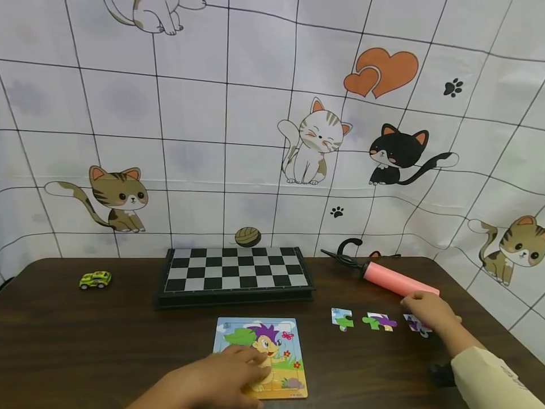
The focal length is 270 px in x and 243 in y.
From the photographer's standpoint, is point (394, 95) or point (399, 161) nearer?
point (394, 95)

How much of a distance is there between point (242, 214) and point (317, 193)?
0.593 ft

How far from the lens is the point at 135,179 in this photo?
0.561 m

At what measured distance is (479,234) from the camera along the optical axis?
0.621m

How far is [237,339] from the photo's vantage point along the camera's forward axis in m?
0.478

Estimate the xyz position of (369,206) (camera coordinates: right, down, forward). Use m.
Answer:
(0.241, 0.006, 0.670)

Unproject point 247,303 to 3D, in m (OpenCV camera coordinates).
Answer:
(-0.049, 0.217, 0.544)

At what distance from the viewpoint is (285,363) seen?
1.461ft

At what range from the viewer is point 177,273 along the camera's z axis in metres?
0.569

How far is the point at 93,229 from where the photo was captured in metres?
0.602

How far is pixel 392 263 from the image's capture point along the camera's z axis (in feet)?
2.400

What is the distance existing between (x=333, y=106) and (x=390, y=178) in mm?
231

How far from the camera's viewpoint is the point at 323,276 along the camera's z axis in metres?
0.650

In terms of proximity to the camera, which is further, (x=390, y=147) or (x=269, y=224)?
(x=269, y=224)

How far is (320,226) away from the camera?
67.9 centimetres

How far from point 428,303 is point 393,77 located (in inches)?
17.91

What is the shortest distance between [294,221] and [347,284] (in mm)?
205

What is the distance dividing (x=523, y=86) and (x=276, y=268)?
2.005 feet

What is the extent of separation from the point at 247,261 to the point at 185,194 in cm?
21.4

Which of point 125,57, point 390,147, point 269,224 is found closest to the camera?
point 125,57

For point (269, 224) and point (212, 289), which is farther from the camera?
point (269, 224)

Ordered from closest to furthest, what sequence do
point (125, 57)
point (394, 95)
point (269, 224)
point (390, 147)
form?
point (125, 57), point (394, 95), point (390, 147), point (269, 224)

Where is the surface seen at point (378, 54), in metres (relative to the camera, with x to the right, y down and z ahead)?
(0.184, -0.290, 0.471)
